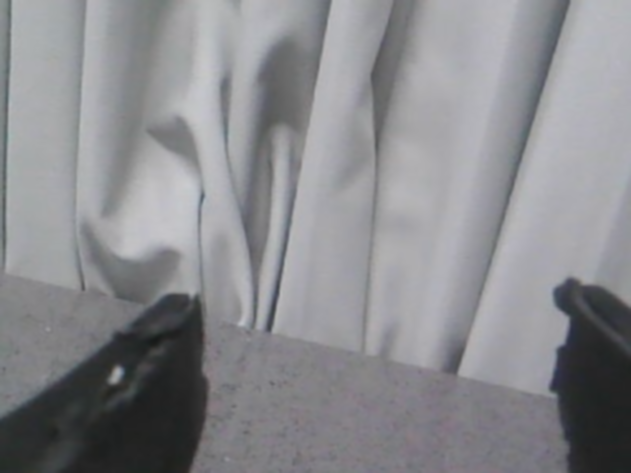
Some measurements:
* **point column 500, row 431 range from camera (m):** 0.595
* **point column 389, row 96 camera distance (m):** 0.620
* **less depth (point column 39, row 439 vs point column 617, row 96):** point column 39, row 439
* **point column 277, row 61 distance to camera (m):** 0.611
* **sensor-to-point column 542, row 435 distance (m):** 0.598
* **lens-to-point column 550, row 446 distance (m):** 0.585
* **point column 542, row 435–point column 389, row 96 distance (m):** 0.283
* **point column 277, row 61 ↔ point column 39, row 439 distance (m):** 0.558
